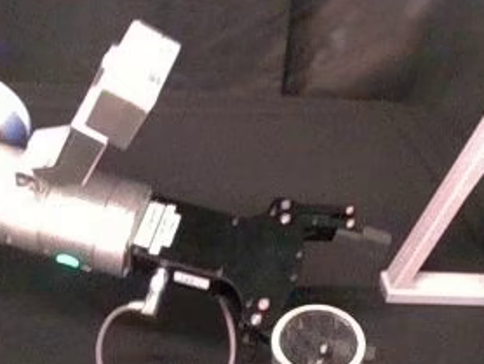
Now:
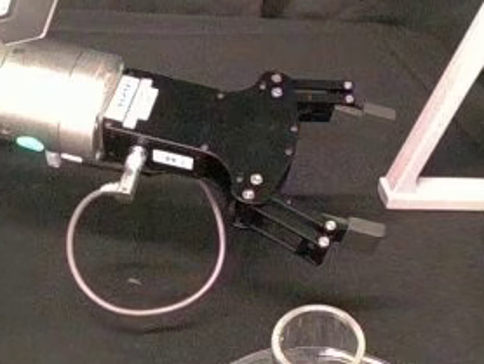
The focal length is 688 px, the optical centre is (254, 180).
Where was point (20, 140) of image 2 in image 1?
[59, 257]
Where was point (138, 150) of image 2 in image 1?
[161, 272]
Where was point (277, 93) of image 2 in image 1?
[286, 219]
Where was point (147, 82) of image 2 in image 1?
[171, 208]
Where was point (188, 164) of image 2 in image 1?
[205, 285]
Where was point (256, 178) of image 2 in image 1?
[264, 303]
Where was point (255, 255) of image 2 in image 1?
[263, 348]
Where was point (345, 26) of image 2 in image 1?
[359, 105]
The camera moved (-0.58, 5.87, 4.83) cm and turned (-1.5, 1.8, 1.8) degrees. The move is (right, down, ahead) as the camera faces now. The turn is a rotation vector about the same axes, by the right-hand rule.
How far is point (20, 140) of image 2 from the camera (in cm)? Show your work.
Match in image 1: (59, 257)
Lens distortion: small
Without the rotation = (59, 257) rotated by (1.5, -1.8, -1.8) degrees = (38, 246)
Disparity in y = 246 − 140 = 106 px
Pixels from centre = 246 − 180 = 66 px
Depth = (focal length × move down − pixels from centre × move ahead) ÷ disparity = (688 × 5.87 − 66 × 4.83) ÷ 106 = (4038.56 − 318.78) ÷ 106 = 3719.78 ÷ 106 = 35.1 cm
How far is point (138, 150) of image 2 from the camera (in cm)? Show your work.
Match in image 1: (161, 272)
Lens distortion: small
Without the rotation = (161, 272) rotated by (1.5, -1.8, -1.8) degrees = (142, 257)
Disparity in y = 257 − 150 = 107 px
Pixels from centre = 257 − 180 = 77 px
Depth = (focal length × move down − pixels from centre × move ahead) ÷ disparity = (688 × 5.87 − 77 × 4.83) ÷ 107 = (4038.56 − 371.91) ÷ 107 = 3666.65 ÷ 107 = 34.3 cm
